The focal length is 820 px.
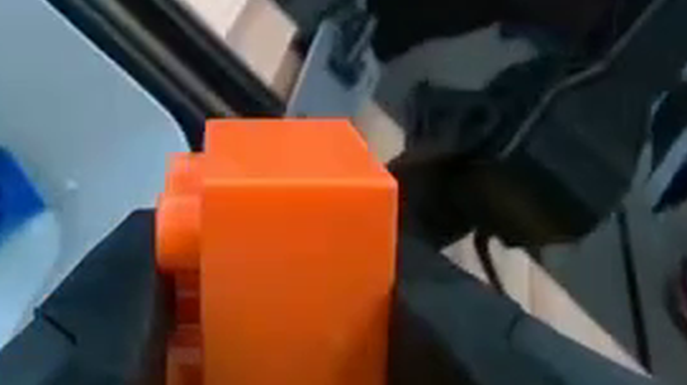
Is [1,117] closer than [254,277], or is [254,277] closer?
[254,277]

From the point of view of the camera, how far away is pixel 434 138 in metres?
0.449

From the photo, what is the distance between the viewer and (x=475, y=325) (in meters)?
0.077

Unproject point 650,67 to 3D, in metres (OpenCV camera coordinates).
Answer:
(0.144, -0.062, 0.427)

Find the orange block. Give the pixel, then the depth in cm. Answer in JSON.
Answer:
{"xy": [297, 310], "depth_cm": 8.2}

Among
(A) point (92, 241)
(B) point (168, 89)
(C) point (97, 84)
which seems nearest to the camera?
(C) point (97, 84)

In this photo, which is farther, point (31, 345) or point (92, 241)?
point (92, 241)

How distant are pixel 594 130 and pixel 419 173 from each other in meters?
0.088

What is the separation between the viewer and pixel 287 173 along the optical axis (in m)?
0.082

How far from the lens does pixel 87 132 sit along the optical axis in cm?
31.9

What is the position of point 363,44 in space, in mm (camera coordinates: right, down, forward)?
(13, -107, 599)

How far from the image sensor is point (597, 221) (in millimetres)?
423

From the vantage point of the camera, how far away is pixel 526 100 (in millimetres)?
421

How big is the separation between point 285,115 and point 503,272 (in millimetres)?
231

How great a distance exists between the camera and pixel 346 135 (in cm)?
10.2

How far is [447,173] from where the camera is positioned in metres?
0.442

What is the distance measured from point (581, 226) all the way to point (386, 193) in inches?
14.17

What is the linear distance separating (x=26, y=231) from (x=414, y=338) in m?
0.283
